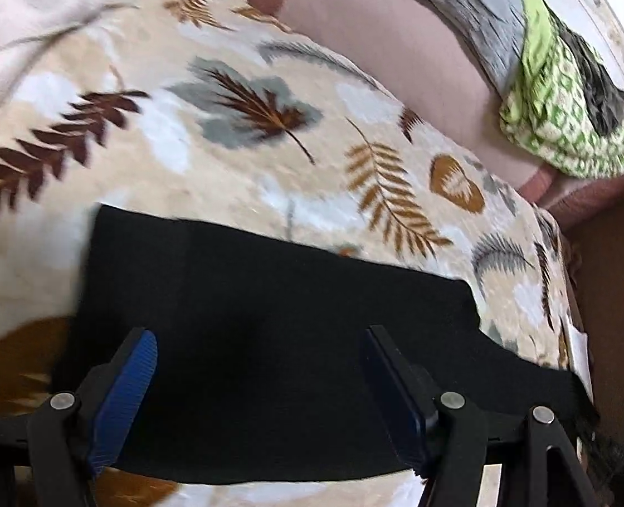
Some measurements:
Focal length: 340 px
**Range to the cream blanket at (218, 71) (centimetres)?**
Depth: 28.4 centimetres.

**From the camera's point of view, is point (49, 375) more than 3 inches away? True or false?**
true

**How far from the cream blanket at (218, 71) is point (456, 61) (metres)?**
Just about 0.451 metres.

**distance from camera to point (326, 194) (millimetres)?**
Somewhere near 296 millimetres.

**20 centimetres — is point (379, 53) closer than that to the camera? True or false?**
false

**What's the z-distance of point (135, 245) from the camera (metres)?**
Approximately 0.160 metres.

